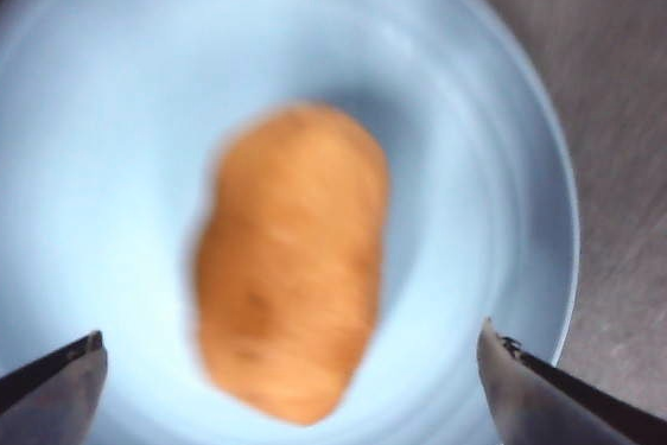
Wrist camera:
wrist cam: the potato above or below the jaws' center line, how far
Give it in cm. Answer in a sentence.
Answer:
The TCP, moving up or down in the tool frame to center on the potato, needs to go 1.6 centimetres up.
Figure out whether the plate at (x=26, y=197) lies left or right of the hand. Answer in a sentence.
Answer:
The lateral correction needed for the plate is to the left.
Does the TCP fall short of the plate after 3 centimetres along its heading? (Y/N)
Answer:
Y
